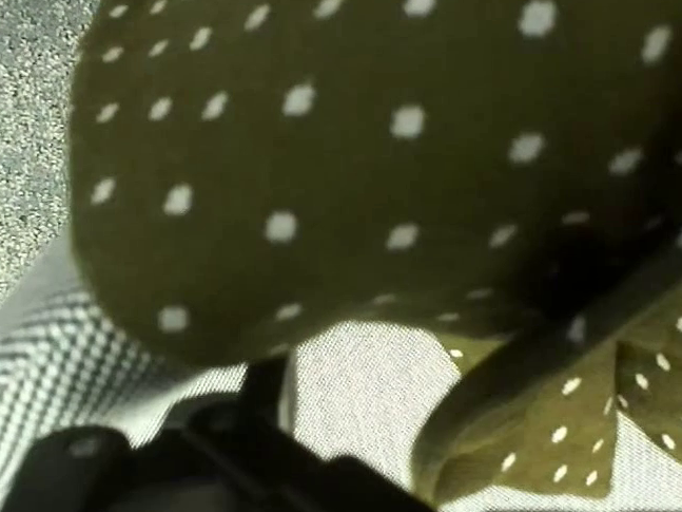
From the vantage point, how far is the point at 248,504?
0.101m

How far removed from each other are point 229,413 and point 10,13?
0.851m

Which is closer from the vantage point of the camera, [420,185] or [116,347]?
[420,185]

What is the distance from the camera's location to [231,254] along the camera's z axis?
4.27 inches

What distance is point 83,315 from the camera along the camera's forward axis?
121 mm

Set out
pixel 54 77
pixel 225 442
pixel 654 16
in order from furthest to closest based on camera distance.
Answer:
pixel 54 77 → pixel 225 442 → pixel 654 16

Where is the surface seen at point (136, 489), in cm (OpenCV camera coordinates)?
(-2.8, 3.2, 10.9)

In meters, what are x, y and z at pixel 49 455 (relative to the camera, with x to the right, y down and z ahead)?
(-0.039, 0.027, 0.106)

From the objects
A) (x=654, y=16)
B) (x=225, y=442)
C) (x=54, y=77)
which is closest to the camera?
(x=654, y=16)

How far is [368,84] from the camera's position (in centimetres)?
10.0

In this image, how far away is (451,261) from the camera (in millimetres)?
107

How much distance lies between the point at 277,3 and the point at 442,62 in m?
0.027

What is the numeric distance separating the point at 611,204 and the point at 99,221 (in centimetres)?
7.3

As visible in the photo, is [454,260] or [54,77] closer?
[454,260]

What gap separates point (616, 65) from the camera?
9.3cm

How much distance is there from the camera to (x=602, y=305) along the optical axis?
0.360 feet

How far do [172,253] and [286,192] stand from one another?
1.9cm

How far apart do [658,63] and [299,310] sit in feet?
0.191

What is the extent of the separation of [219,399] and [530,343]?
4.9 cm

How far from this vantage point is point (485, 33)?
0.095 meters

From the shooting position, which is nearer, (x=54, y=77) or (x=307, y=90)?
(x=307, y=90)

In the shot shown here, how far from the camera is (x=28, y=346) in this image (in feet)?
0.415

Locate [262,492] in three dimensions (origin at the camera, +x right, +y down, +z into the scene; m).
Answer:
(-0.010, 0.029, 0.097)
